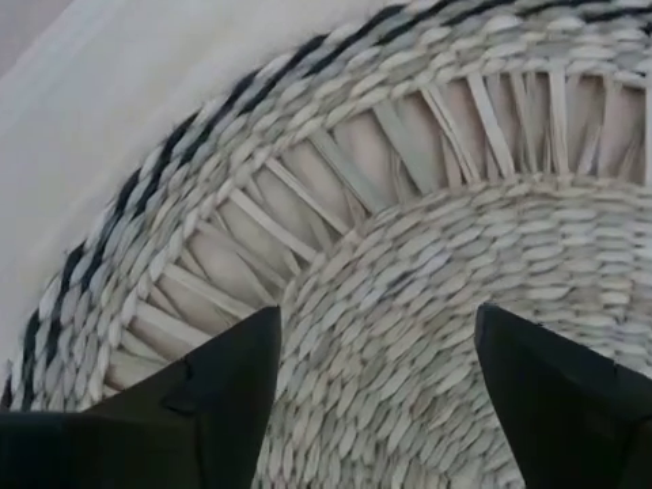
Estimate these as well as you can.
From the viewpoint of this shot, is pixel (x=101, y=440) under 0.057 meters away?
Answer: Yes
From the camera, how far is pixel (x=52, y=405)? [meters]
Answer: About 0.139 meters.
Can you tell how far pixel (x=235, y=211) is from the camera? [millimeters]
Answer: I'd estimate 148 millimeters.
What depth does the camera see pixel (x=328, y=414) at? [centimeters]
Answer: Somewhere near 14.5 centimeters.
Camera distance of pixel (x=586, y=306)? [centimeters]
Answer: About 15.0 centimeters from the camera.
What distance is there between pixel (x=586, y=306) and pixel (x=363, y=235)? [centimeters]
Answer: Somewhere around 8.0 centimeters.
